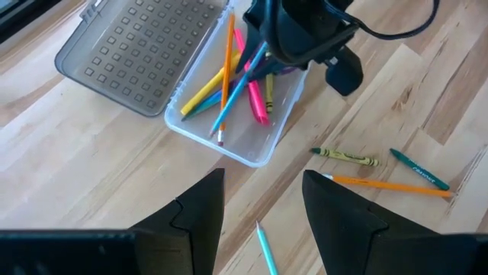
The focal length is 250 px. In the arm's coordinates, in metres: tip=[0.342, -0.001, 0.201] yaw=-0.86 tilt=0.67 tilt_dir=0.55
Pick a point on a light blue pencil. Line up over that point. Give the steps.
Light blue pencil: at (266, 248)
Spot straight below the gripper: (234, 205)
Gap right in the picture ~ 0.037 m
Gap up in the picture ~ -0.049 m
Picture right, in the arm's axes = (cos(yaw), sin(yaw)) = (cos(-0.86), sin(-0.86)) = (0.652, -0.758)
Picture up, in the arm's axes = (-sin(yaw), cos(yaw)) = (0.758, 0.652)
Move = gap right * picture right + gap up * picture up = 0.037 * (0.652, -0.758) + (-0.049) * (0.758, 0.652) = (-0.013, -0.060) m
Goal = tip + move = (0.342, -0.001) + (-0.013, -0.060) = (0.329, -0.061) m
Distance to move = sqrt((-0.013)**2 + (-0.060)**2) = 0.061 m
Lined up before the move (within 0.02 m)? 0.061 >= 0.02, so no
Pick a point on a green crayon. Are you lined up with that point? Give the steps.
Green crayon: at (345, 156)
Spot straight below the gripper: (234, 205)
Gap right in the picture ~ 0.141 m
Gap up in the picture ~ 0.062 m
Picture right, in the arm's axes = (cos(yaw), sin(yaw)) = (cos(-0.86), sin(-0.86)) = (0.652, -0.758)
Picture up, in the arm's axes = (-sin(yaw), cos(yaw)) = (0.758, 0.652)
Move = gap right * picture right + gap up * picture up = 0.141 * (0.652, -0.758) + 0.062 * (0.758, 0.652) = (0.139, -0.066) m
Goal = tip + move = (0.342, -0.001) + (0.139, -0.066) = (0.481, -0.067) m
Distance to move = sqrt(0.139**2 + (-0.066)**2) = 0.154 m
Lined up (within 0.02 m)? 0.154 >= 0.02, so no
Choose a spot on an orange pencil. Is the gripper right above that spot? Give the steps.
Orange pencil: at (390, 184)
Spot straight below the gripper: (234, 205)
Gap right in the picture ~ 0.202 m
Gap up in the picture ~ 0.026 m
Picture right, in the arm's axes = (cos(yaw), sin(yaw)) = (cos(-0.86), sin(-0.86)) = (0.652, -0.758)
Picture up, in the arm's axes = (-sin(yaw), cos(yaw)) = (0.758, 0.652)
Move = gap right * picture right + gap up * picture up = 0.202 * (0.652, -0.758) + 0.026 * (0.758, 0.652) = (0.151, -0.136) m
Goal = tip + move = (0.342, -0.001) + (0.151, -0.136) = (0.493, -0.137) m
Distance to move = sqrt(0.151**2 + (-0.136)**2) = 0.203 m
Lined up (within 0.02 m)? 0.203 >= 0.02, so no
